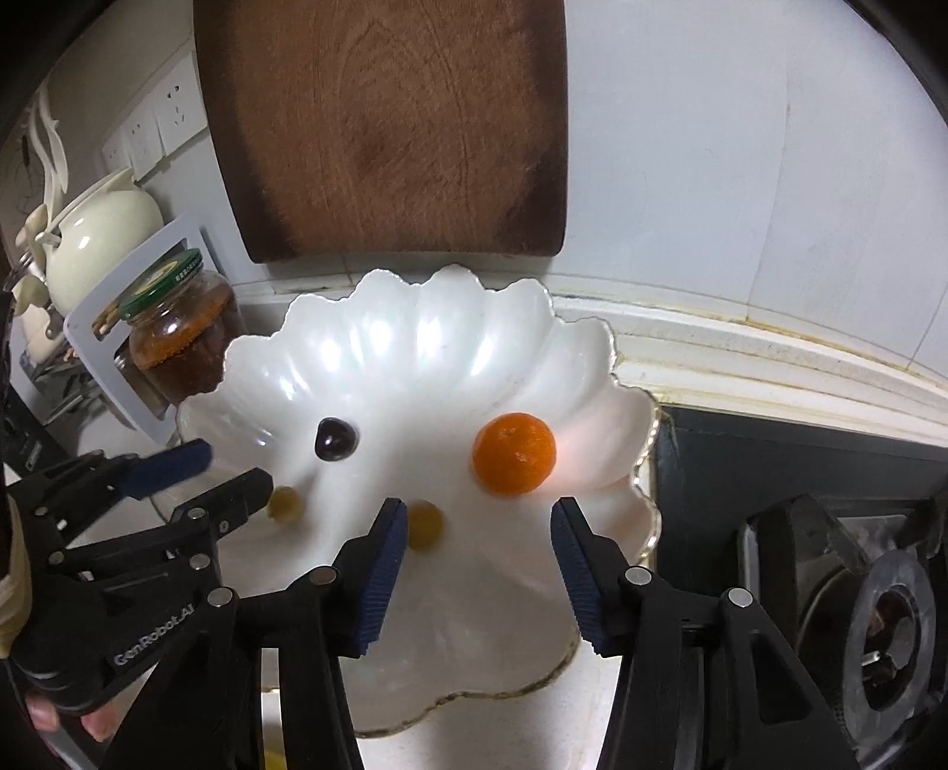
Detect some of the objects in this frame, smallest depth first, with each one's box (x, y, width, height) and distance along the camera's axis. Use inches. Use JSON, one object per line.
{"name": "orange fruit", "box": [472, 413, 84, 83], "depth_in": 7.3}
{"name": "dark purple grape", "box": [315, 418, 43, 44], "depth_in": 8.5}
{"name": "white scalloped bowl", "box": [176, 266, 484, 469], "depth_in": 10.4}

